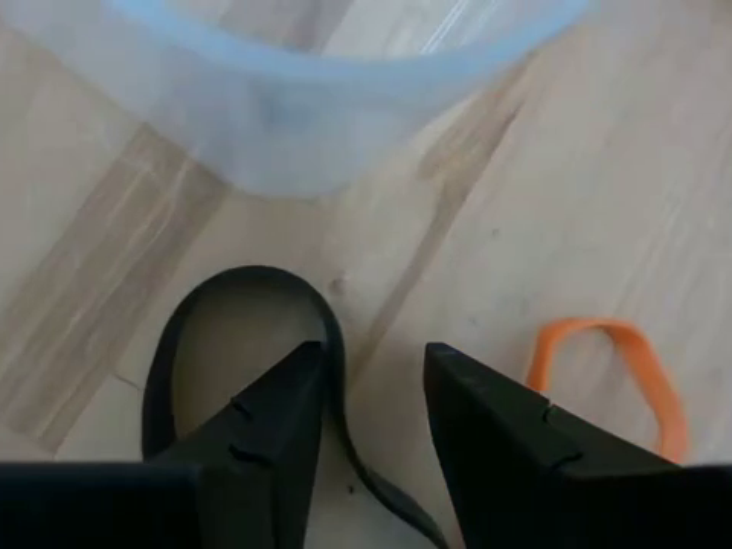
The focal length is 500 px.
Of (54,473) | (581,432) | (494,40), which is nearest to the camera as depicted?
(54,473)

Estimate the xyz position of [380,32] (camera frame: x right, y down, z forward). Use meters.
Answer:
(0.003, -0.055, 0.112)

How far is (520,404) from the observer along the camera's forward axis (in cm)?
7.7

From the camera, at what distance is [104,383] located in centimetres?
9.7

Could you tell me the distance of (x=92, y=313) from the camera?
0.097 m

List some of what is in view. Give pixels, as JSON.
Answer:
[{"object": "black band", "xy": [232, 328]}]

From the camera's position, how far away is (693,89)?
12.7 centimetres

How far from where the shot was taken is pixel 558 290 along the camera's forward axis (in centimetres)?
11.7

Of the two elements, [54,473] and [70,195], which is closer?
[54,473]

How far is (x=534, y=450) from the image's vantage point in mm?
63

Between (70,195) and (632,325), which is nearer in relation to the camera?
(70,195)

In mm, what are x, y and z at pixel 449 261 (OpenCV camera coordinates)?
(18, -3, 112)

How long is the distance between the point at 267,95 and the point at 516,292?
7.0cm

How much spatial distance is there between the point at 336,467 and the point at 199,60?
0.092 m

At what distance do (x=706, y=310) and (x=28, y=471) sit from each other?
5.48 inches

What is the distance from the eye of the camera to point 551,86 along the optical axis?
0.393 feet

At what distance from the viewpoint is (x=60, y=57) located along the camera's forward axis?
0.099m

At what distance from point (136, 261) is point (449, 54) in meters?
0.084
